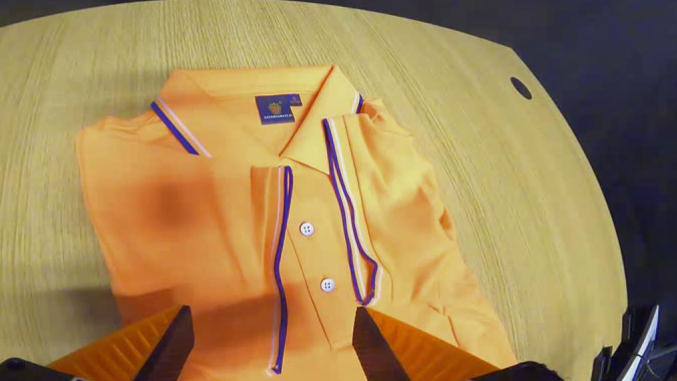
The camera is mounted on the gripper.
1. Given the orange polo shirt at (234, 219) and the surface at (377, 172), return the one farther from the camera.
The surface at (377, 172) is the more distant one.
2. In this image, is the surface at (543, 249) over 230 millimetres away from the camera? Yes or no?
yes
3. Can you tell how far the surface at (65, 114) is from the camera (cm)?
Somewhere near 18.4 centimetres.
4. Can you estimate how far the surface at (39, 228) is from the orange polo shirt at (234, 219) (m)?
They're about 0.143 metres apart.
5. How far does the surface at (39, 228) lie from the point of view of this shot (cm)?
Looks like 14.5 centimetres.
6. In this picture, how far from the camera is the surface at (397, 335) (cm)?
It's 12.3 centimetres away.
